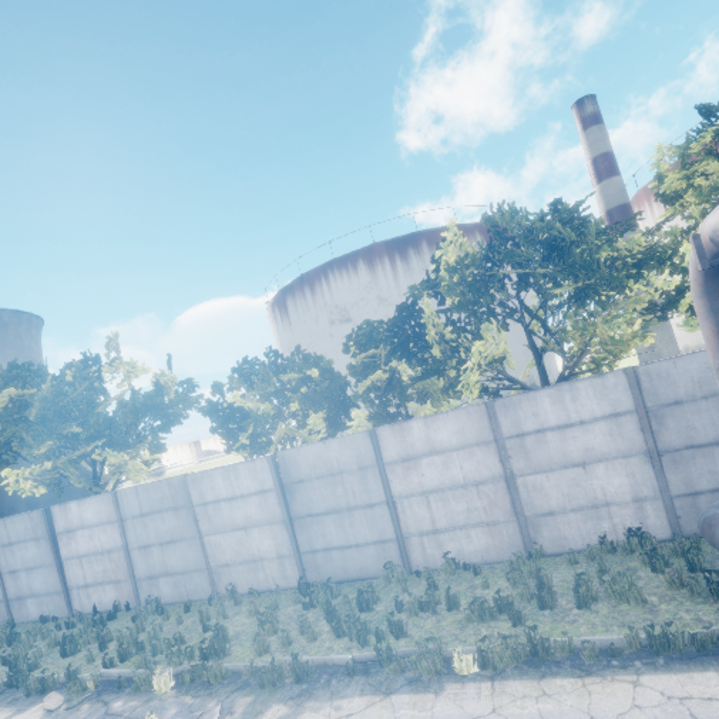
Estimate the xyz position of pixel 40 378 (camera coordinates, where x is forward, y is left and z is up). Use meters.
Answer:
(15.56, 11.35, -0.70)

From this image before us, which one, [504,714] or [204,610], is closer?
[504,714]

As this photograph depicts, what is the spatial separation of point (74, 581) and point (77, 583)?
0.13 m

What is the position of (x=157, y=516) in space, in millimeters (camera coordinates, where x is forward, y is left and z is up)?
(13211, 6172, -4799)

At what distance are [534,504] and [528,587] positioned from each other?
2.29 m

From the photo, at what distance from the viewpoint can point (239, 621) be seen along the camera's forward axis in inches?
414

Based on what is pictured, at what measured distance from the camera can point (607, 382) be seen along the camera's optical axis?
33.3 feet

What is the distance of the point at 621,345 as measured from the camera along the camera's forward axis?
38.1ft

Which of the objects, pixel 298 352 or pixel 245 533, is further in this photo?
pixel 298 352

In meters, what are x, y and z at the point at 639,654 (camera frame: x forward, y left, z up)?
(6.25, -3.88, -4.12)

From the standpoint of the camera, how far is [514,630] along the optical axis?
753 cm

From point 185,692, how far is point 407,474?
6.44 meters

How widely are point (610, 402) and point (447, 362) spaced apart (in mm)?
5886

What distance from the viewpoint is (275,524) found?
11993 millimetres

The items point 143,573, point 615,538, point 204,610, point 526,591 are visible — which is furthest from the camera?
point 143,573

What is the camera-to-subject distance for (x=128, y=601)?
13.4 metres

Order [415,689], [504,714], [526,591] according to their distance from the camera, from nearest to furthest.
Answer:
[504,714] < [415,689] < [526,591]

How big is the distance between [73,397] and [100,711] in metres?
11.2

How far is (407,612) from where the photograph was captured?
8926mm

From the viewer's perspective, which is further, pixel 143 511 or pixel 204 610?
pixel 143 511

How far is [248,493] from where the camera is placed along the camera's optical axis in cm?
1219

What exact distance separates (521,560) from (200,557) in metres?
8.83

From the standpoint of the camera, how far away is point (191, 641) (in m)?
9.98
